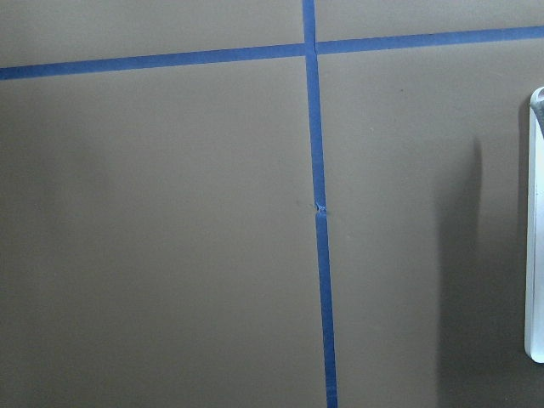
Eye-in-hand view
Work out how far the point at [530, 225] is from the camera's viewpoint. Answer in inches. 13.6
Quick one: depth of the point at [308, 289]? Answer in inches. 13.9
Can you tell how far the point at [322, 354] is from the camera? Answer in inches. 14.2
Estimate the distance between the camera and the point at [180, 126]. Answer in inches. 13.3
how far away is the point at [308, 289] from the point at [331, 270]
Answer in inches. 1.0
Say the depth of the point at [366, 157]. Answer in inches. 13.4
